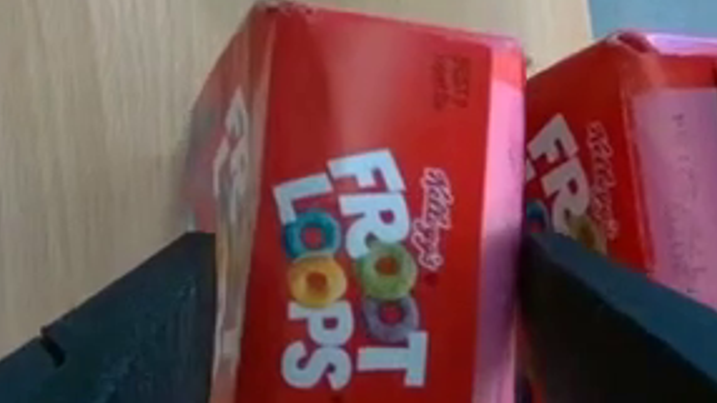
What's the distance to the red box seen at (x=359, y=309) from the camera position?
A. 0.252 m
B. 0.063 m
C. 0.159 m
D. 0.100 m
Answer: D. 0.100 m
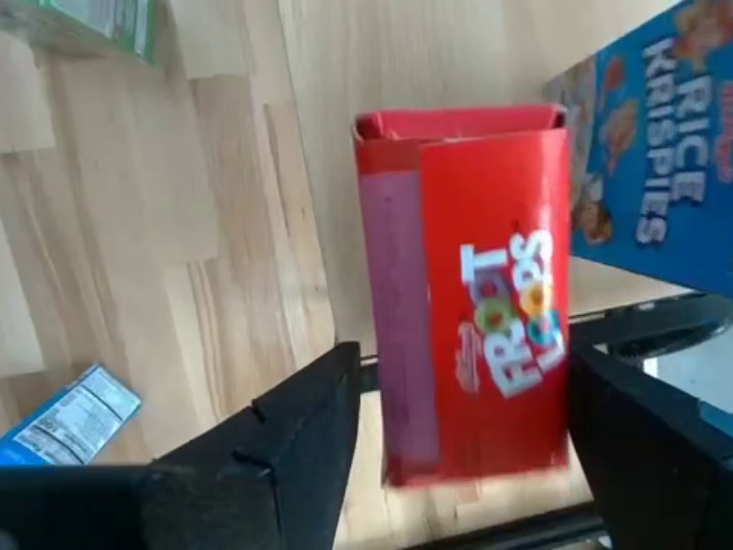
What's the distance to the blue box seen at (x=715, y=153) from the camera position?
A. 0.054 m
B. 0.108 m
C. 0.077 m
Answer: B. 0.108 m
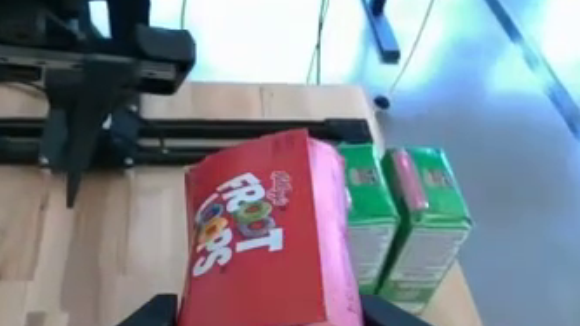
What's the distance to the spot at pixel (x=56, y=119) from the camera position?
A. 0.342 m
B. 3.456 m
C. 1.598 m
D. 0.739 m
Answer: D. 0.739 m
